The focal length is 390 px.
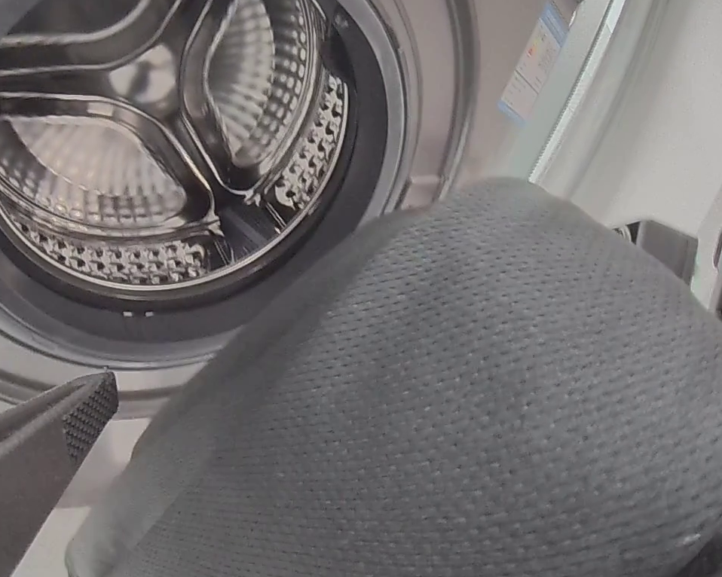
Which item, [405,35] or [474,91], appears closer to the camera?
[405,35]

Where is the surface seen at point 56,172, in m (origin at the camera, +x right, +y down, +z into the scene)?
(-0.385, -0.129, 0.388)

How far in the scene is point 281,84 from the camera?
0.500 meters

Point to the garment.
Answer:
[472,447]

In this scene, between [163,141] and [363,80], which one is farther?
[163,141]

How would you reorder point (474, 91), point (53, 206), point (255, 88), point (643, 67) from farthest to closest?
1. point (643, 67)
2. point (255, 88)
3. point (53, 206)
4. point (474, 91)

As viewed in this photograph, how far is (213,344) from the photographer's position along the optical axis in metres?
0.324

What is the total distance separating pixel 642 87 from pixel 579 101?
404mm

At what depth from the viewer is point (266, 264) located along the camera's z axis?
377mm

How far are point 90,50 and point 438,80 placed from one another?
377mm

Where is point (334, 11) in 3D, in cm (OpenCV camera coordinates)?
(-1.2, -17.4, 20.8)

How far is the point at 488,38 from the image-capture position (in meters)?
0.269

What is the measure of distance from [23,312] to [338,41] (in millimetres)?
296

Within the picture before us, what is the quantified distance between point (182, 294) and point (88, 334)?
103mm

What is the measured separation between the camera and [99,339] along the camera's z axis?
257mm

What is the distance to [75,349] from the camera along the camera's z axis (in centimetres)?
24.6

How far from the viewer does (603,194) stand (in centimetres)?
196.5

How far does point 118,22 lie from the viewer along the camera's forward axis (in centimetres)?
31.1
